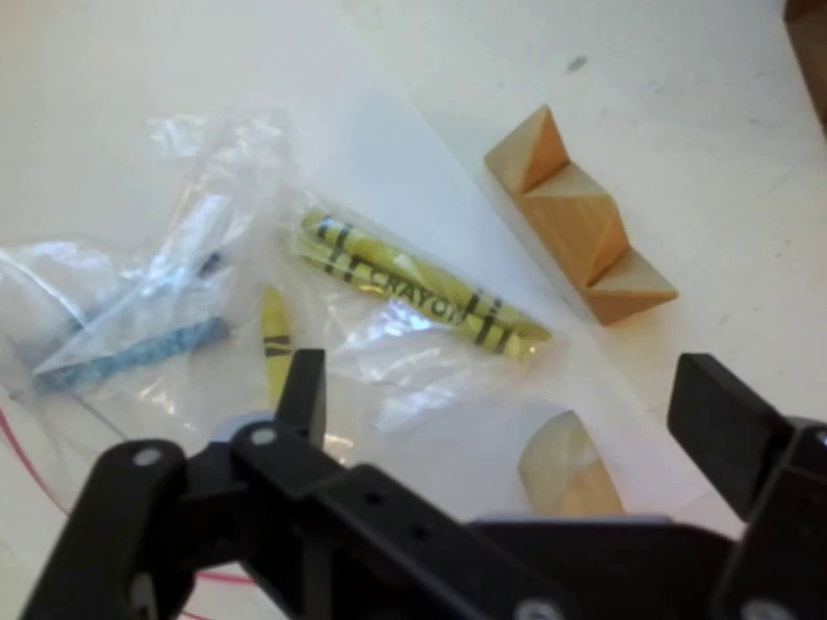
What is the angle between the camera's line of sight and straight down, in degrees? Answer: 9°
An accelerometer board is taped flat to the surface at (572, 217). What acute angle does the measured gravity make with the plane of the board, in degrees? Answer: 81°
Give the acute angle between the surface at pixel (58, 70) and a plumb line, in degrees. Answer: 90°
